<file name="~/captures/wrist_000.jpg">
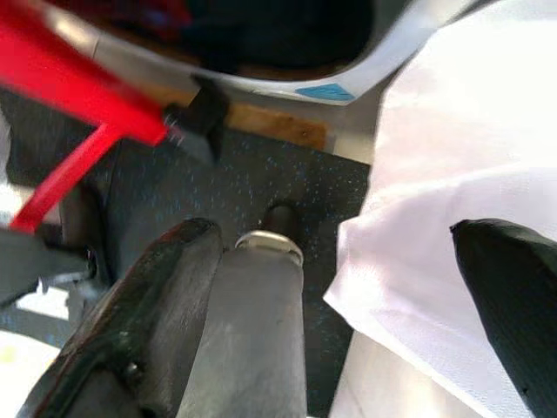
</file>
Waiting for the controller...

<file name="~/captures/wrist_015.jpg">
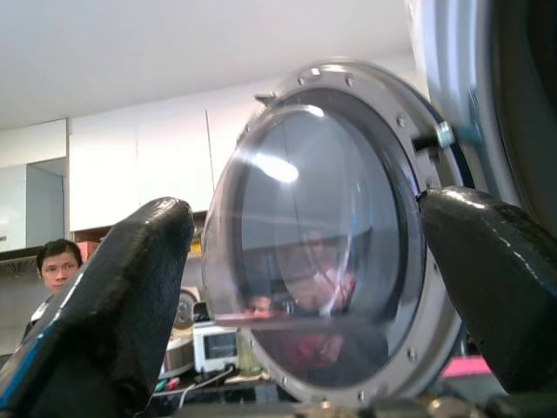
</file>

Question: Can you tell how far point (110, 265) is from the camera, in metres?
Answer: 0.064 meters

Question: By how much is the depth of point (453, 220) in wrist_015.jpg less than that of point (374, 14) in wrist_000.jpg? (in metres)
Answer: 0.194 meters

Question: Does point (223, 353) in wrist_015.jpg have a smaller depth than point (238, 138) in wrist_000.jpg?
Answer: No

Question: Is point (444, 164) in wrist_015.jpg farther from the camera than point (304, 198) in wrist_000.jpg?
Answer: No

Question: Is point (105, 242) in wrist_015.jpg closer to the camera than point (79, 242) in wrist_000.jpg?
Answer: Yes

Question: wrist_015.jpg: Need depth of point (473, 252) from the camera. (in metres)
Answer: 0.078 meters

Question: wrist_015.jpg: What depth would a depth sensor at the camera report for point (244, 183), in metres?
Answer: 0.571 meters

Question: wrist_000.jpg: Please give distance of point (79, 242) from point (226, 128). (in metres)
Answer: 0.307 meters

